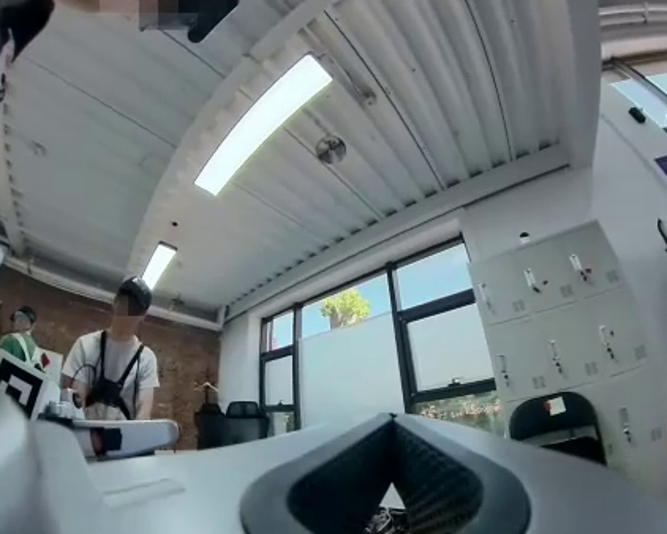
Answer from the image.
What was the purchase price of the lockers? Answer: The photo cannot show that.
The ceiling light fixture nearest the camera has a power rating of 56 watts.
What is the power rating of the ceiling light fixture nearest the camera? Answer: Its power rating is 56 watts.
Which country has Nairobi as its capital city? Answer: Kenya
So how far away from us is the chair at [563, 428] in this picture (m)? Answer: It's about 0.62 m away.
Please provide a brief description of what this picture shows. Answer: A wide-angle view past gripper jaws shows a bright room with a corrugated white ceiling, large windows, pale lockers, chairs, and a person in a white T-shirt and dark cap near a table.
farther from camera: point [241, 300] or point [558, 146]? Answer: Point [241, 300] lies farther out.
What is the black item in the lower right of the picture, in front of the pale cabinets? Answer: It is a black chair.
